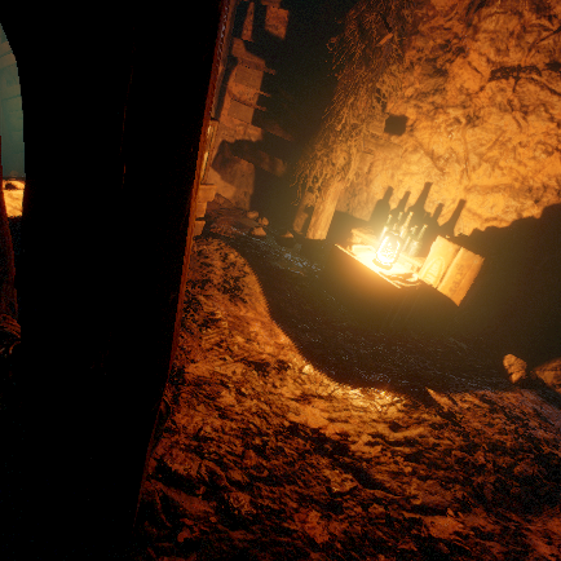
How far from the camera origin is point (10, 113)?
1204 cm

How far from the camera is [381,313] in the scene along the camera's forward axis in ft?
15.3

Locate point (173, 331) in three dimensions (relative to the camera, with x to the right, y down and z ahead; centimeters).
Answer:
(-38, 18, 142)

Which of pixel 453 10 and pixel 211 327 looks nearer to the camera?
pixel 211 327

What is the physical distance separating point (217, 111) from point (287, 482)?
20.1ft

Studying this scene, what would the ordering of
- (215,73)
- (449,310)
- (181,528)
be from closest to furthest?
(215,73) → (181,528) → (449,310)

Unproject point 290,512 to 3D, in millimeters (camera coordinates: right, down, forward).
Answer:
(58, 1427, 2399)

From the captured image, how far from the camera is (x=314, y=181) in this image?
5730 millimetres

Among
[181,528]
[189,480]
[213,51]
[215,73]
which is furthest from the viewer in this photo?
[189,480]

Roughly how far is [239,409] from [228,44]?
572cm

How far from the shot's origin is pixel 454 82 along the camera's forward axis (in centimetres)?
500

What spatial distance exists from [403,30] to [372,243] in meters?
2.48

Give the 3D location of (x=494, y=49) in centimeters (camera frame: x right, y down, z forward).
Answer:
(223, -239, 473)

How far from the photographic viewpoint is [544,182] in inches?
192

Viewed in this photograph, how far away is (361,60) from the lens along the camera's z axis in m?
5.24

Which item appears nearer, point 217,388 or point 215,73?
point 215,73

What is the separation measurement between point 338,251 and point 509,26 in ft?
9.17

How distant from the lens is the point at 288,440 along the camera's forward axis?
9.44 ft

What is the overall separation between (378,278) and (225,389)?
2.27 m

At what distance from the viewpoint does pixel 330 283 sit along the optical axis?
5240 millimetres

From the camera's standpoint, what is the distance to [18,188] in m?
4.99

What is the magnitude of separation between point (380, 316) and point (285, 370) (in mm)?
1495

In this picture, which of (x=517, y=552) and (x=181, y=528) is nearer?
(x=181, y=528)
